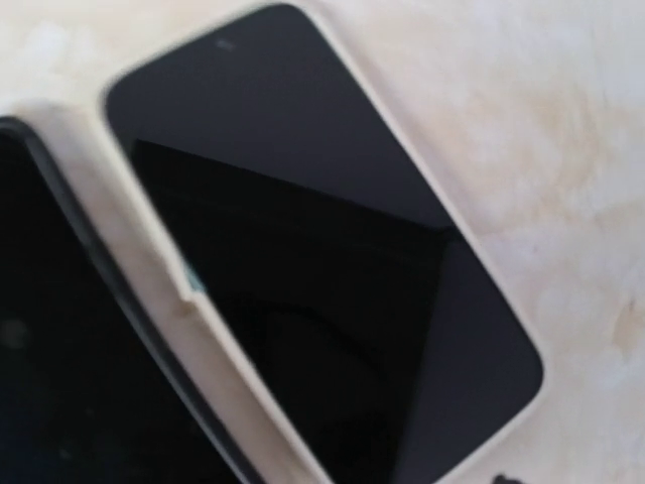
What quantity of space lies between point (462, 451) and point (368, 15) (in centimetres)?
14.2

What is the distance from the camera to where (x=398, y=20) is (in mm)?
170

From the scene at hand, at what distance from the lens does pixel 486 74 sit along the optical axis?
172 mm

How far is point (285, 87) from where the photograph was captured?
0.474 feet

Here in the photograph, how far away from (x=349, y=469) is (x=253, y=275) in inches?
2.24

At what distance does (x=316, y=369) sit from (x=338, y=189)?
0.049 metres

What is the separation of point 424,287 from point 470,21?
4.06 inches

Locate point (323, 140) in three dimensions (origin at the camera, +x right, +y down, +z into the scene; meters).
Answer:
(0.002, -0.029, 0.143)

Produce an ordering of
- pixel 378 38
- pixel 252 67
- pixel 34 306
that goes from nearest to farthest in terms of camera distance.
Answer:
pixel 34 306, pixel 252 67, pixel 378 38

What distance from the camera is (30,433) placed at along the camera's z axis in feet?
0.388

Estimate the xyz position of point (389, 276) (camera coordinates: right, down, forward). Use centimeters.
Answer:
(2.0, 0.9, 13.9)

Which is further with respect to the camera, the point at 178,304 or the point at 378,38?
the point at 378,38

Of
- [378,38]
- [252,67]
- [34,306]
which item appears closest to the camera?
[34,306]

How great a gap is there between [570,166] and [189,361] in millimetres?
143

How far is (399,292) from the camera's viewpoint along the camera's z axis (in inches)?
5.46

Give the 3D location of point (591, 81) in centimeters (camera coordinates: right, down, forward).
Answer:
(10.6, -6.2, 18.0)

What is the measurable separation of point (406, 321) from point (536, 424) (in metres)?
0.060

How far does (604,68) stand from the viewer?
0.601ft

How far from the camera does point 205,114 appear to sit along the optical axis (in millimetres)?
139

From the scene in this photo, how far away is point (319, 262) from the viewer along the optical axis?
0.137 metres

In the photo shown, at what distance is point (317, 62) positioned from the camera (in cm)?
14.8

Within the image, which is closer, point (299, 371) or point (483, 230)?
point (299, 371)
